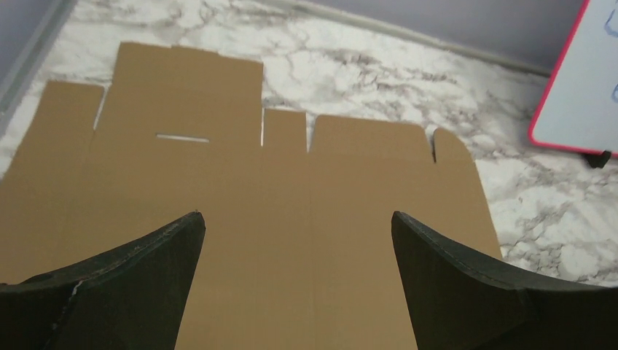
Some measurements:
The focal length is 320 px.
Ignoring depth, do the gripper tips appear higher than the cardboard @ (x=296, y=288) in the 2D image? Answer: yes
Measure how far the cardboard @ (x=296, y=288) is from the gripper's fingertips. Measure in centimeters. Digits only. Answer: 19.9
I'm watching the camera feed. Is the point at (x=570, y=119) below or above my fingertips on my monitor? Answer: above
